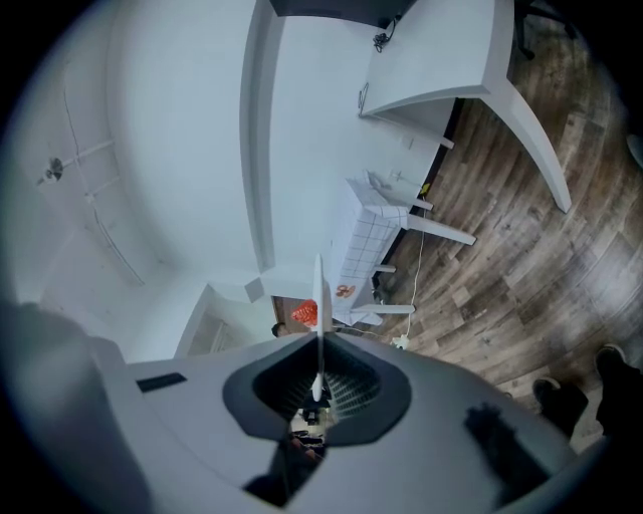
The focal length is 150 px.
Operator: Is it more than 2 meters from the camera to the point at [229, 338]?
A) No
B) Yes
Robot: B
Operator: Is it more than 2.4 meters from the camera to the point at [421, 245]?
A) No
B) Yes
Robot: A
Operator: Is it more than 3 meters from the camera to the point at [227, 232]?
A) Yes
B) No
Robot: B
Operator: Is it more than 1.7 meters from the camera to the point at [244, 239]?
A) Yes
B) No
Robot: B
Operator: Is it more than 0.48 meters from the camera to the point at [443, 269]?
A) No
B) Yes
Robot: B
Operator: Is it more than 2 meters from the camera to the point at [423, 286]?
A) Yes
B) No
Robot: B
